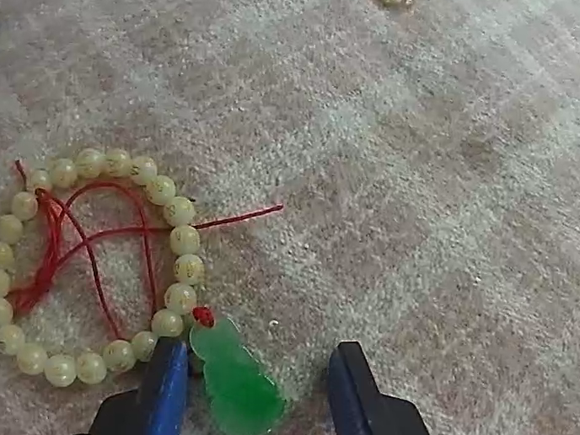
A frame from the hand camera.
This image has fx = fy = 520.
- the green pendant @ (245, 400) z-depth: 12 centimeters
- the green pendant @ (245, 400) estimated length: 3 centimeters
